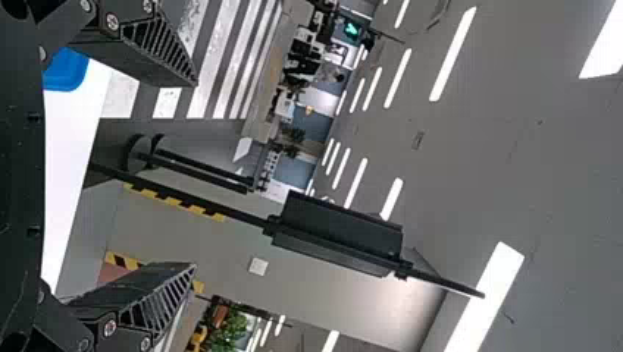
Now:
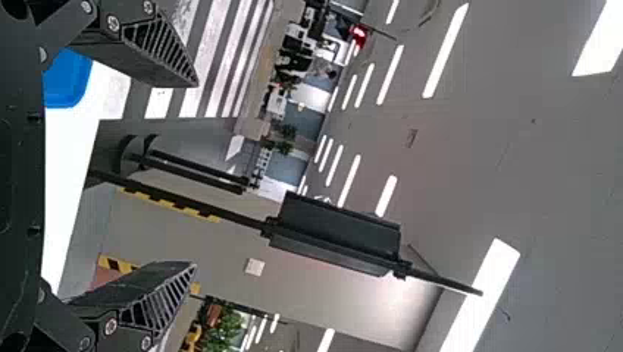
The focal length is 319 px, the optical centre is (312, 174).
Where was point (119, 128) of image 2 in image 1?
[127, 127]
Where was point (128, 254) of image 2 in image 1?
[136, 252]
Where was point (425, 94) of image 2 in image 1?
[432, 97]
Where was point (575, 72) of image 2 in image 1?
[581, 75]
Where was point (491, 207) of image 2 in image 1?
[496, 210]
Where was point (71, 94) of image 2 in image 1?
[69, 78]
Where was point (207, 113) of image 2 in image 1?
[215, 115]
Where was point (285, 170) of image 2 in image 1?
[293, 174]
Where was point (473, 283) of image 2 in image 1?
[477, 286]
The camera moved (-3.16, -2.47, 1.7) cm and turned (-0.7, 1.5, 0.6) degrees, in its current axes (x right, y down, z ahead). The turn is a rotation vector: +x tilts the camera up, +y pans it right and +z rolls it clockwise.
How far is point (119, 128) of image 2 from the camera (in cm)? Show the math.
Match in image 1: (127, 127)
Lens distortion: small
With the camera's turn undone = (127, 127) rotated by (0.7, -1.5, -0.6) degrees = (115, 124)
Disparity in x = 115 − 119 = -4 px, too small to triangulate
Estimated depth ≈ 206.4 cm
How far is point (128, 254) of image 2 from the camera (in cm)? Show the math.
Match in image 1: (136, 252)
Lens distortion: small
With the camera's turn undone = (136, 252) rotated by (0.7, -1.5, -0.6) degrees = (126, 251)
Disparity in y = 251 − 254 = -3 px, too small to triangulate
Estimated depth ≈ 233.4 cm
